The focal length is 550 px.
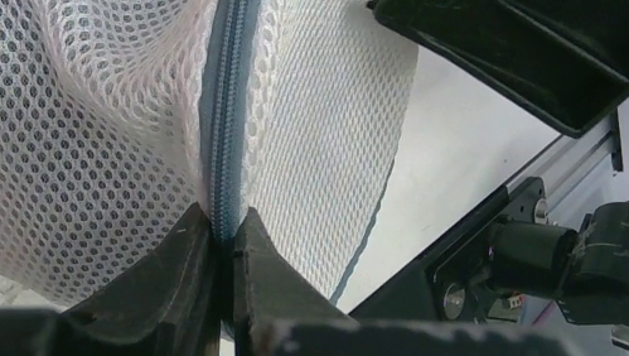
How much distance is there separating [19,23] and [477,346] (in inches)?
5.71

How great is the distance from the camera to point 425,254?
44.9 cm

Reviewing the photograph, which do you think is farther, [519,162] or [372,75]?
[519,162]

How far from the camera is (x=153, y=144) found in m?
0.137

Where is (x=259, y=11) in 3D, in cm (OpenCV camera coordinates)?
(-1.3, -3.8, 12.2)

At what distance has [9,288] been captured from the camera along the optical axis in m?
0.226

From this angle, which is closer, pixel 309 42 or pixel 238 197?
pixel 238 197

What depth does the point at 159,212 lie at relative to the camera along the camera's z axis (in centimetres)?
14.7

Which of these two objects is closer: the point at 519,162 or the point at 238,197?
the point at 238,197

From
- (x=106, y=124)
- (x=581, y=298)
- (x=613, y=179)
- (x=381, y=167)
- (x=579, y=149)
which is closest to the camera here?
(x=106, y=124)

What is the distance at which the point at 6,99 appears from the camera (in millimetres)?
141

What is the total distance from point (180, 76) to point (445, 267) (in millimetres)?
377

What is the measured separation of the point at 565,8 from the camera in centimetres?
17.4

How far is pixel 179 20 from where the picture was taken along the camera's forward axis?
0.437 ft

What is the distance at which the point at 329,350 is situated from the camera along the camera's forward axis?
33 mm

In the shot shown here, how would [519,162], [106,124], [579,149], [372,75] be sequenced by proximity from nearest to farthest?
[106,124], [372,75], [519,162], [579,149]

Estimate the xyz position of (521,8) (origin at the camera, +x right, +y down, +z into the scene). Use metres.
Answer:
(0.063, -0.052, 0.174)

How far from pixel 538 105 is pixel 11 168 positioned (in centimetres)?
16.9

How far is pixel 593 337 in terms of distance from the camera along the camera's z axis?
2.314 feet

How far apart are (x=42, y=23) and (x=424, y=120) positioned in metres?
0.339

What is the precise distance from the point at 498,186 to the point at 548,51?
0.362m

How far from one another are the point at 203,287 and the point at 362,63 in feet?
0.353

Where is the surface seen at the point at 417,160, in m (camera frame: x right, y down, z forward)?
(0.078, -0.014, 0.434)
